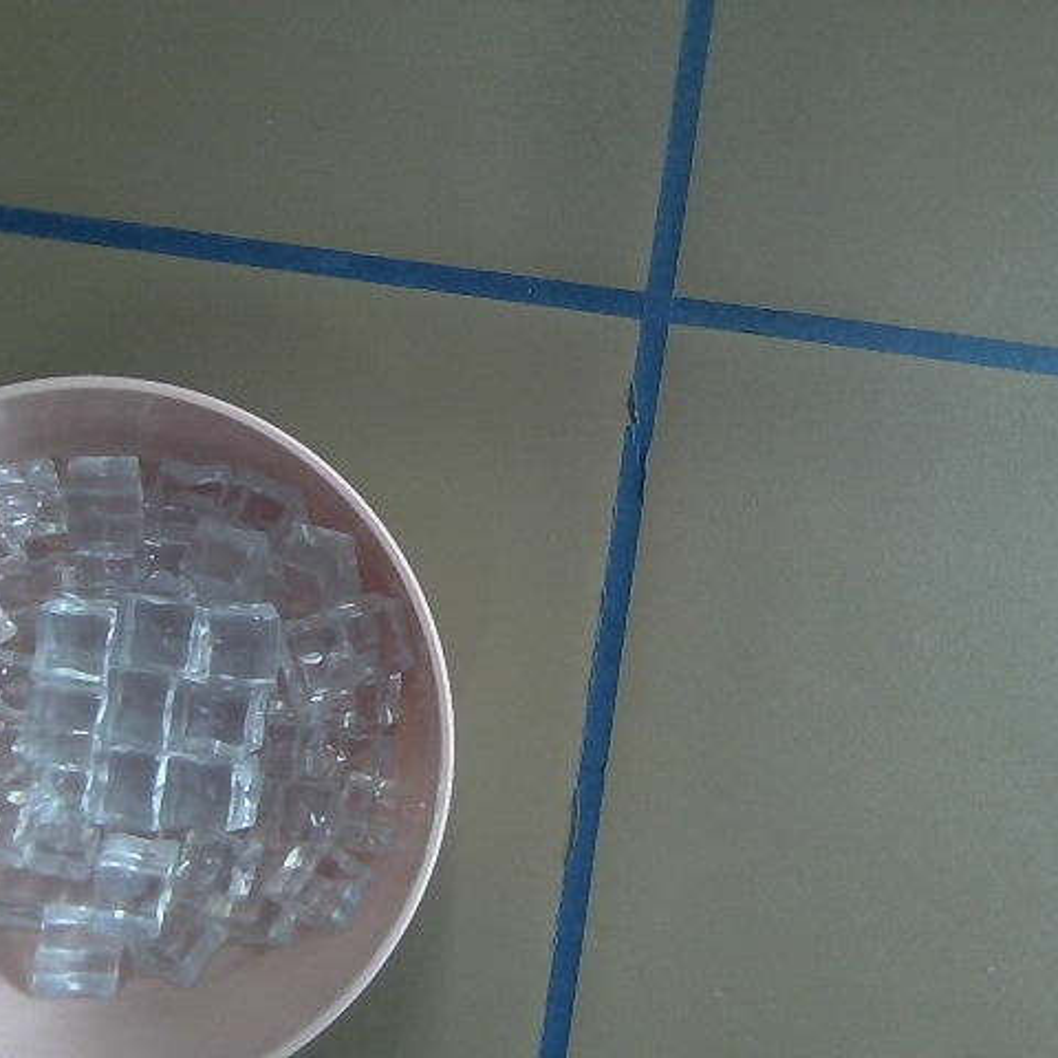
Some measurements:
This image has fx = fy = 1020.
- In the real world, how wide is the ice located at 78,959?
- Approximately 1.0 inches.
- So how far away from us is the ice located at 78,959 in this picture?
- I'd estimate 12.7 inches.
